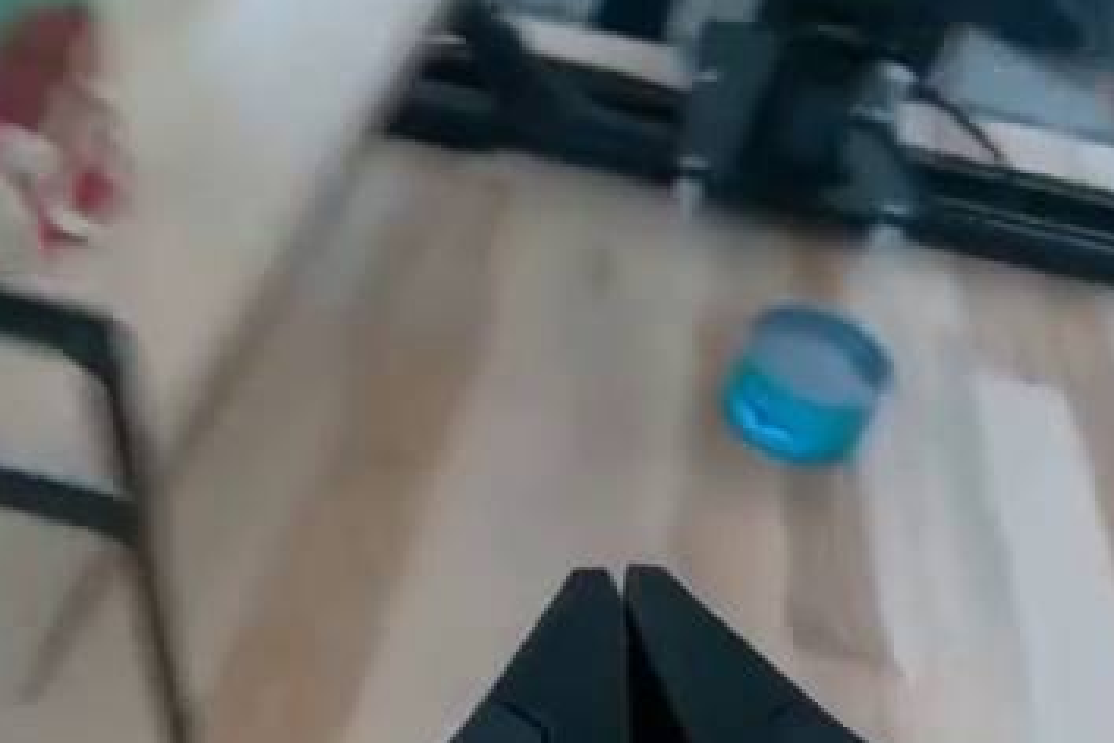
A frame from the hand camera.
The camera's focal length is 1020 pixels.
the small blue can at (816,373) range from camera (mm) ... 404
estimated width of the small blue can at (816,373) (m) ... 0.055
